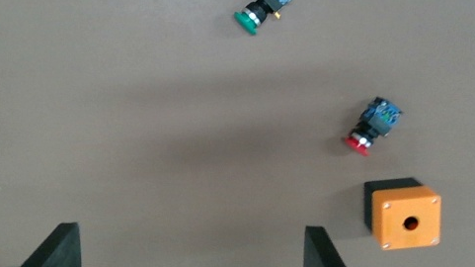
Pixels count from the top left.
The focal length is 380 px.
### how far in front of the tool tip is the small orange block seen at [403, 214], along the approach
31.8cm in the pointing direction.

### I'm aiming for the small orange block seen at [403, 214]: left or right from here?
Right!

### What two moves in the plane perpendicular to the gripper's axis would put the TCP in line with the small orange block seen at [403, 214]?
Go 25.3cm to the right and 13.5cm down.

